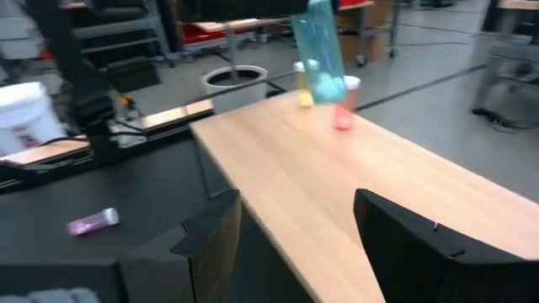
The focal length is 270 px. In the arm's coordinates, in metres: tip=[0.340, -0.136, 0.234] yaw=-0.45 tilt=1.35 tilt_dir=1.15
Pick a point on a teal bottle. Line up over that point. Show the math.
Teal bottle: pixel (320, 52)
Spot straight below the gripper: below the image
Gap right in the image ≈ 0.021 m
Gap up in the image ≈ 0.079 m
Image right, in the arm's axes = (cos(yaw), sin(yaw)) = (cos(-0.45), sin(-0.45)) = (0.900, -0.435)
Image up, in the arm's axes = (-sin(yaw), cos(yaw)) = (0.435, 0.900)
Move = gap right × image right + gap up × image up = 0.021 × (0.900, -0.435) + 0.079 × (0.435, 0.900) = (0.053, 0.062) m
Target = tip + move = (0.340, -0.136) + (0.053, 0.062) = (0.393, -0.074) m
Distance to move = √(0.053² + 0.062²) = 0.082 m
Already lined up (within 0.02 m)? 0.082 ≥ 0.02, so no
